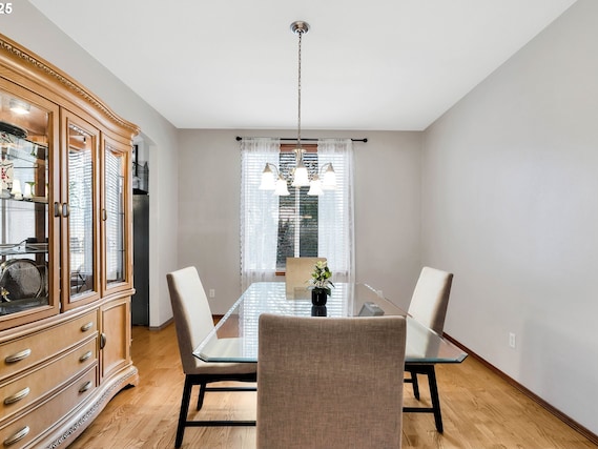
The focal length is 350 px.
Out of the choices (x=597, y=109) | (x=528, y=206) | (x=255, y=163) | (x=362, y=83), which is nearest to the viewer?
(x=597, y=109)

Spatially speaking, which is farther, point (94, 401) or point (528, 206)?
point (528, 206)

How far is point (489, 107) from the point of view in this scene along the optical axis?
119 inches

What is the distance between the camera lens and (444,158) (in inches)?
157

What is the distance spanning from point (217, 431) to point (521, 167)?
9.14 feet

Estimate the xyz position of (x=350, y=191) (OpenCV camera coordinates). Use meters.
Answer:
(0.68, -0.43, 4.55)

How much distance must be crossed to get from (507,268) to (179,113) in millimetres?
3661

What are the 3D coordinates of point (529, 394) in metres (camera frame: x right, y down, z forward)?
(1.66, 1.23, 2.50)

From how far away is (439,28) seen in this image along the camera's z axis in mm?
2296

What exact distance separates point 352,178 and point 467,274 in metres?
1.84

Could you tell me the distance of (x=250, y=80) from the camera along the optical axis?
310 centimetres

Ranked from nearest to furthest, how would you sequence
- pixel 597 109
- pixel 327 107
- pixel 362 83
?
pixel 597 109
pixel 362 83
pixel 327 107

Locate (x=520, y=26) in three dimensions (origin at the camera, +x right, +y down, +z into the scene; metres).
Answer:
(1.46, -1.30, 2.29)

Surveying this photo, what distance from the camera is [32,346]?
5.44 ft

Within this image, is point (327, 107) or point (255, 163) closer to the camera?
point (327, 107)

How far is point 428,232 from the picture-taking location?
4414mm

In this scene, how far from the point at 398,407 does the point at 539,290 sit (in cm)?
184

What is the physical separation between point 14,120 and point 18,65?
0.79 ft

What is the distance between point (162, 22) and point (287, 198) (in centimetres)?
267

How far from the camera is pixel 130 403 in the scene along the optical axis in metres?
2.45

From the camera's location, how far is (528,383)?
2.52 m

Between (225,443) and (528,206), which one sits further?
(528,206)

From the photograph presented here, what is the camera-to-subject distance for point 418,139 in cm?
469
